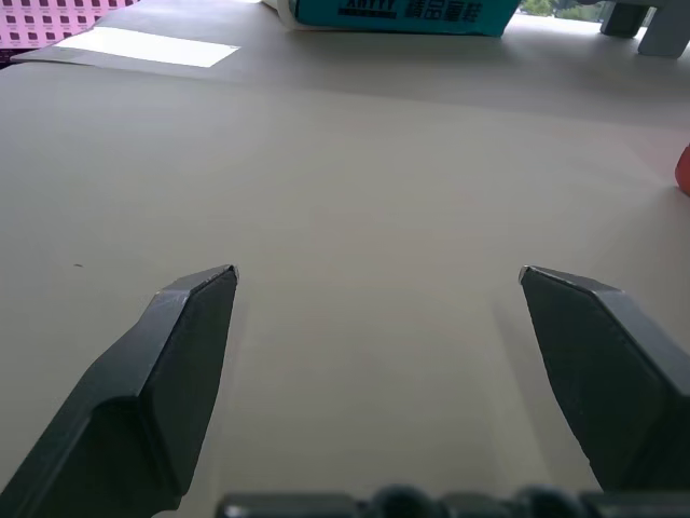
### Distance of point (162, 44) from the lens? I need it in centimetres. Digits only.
30.5

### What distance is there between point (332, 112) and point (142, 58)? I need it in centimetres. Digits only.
14.6

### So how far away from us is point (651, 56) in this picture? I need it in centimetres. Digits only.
40.5

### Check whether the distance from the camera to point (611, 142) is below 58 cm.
Yes

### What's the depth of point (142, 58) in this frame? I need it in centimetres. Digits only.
28.0

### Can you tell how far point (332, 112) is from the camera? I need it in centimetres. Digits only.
23.3

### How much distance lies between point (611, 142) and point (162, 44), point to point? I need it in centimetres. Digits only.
30.3

